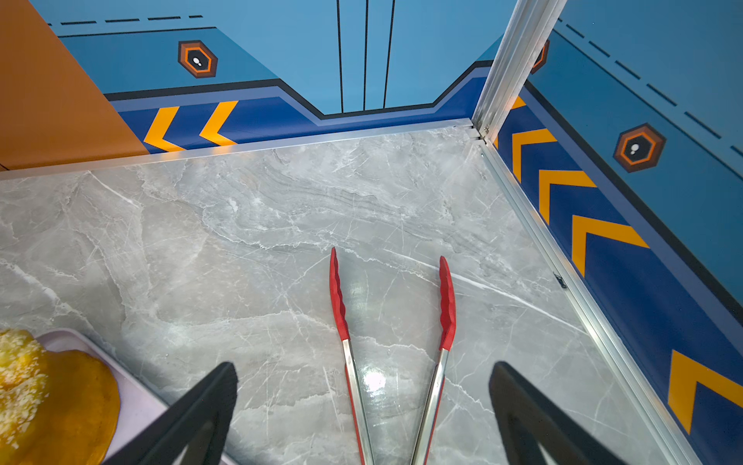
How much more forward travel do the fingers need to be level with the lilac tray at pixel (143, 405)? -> Around 7.7 cm.
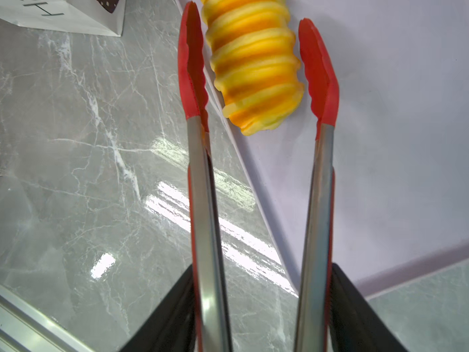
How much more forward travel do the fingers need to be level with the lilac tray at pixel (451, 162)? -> Around 9.3 cm.
